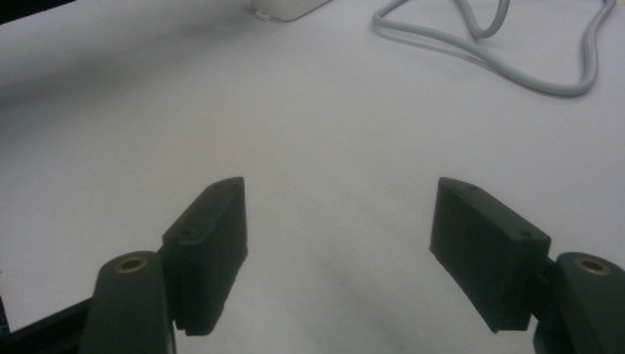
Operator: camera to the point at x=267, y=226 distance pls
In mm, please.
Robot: 182
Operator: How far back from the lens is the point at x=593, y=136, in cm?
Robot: 20.1
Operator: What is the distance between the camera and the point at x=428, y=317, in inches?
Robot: 5.7
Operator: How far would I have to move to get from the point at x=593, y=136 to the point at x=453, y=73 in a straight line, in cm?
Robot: 10.1
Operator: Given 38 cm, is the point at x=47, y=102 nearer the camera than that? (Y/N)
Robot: Y
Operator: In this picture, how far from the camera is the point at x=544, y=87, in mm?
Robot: 230
